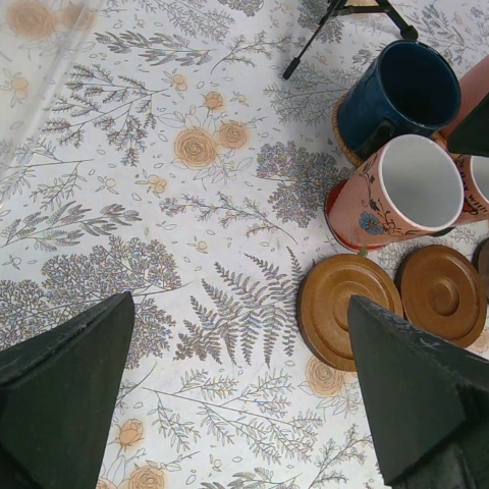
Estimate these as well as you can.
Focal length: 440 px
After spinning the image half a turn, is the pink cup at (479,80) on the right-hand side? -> No
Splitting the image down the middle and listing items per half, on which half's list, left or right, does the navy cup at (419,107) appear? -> Right
